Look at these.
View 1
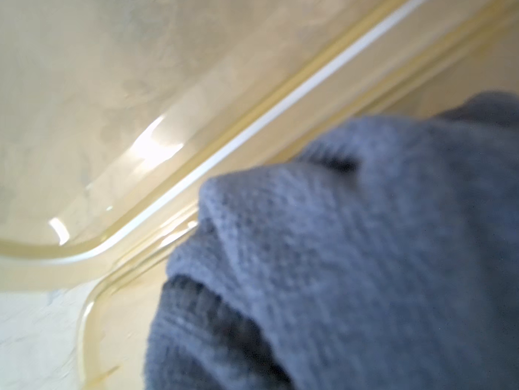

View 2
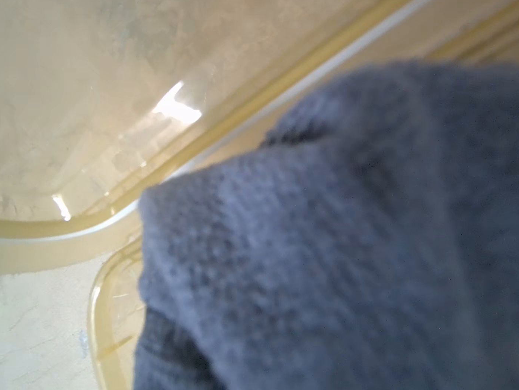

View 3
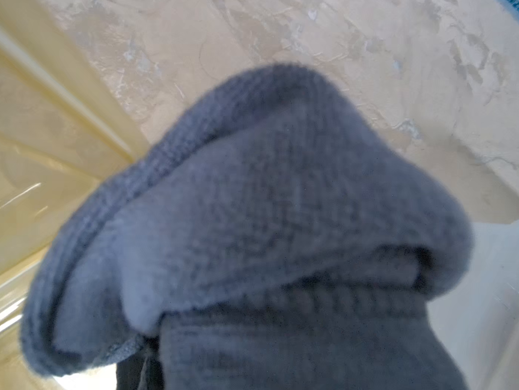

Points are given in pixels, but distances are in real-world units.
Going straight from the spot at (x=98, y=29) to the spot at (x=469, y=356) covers 0.35 m.
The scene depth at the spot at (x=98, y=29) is 0.14 m.
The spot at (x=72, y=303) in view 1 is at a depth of 0.17 m.
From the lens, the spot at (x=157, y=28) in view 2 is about 0.14 m away.
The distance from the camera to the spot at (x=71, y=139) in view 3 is 0.14 m.
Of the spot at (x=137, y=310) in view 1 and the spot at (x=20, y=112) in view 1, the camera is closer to the spot at (x=137, y=310) in view 1.
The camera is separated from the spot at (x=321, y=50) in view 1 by 0.13 m.
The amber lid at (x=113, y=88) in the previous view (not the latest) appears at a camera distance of 0.16 m.
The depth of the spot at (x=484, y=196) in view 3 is 0.23 m.
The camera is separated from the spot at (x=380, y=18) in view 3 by 0.20 m.
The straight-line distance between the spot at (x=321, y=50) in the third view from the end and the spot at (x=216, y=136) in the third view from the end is 0.07 m.
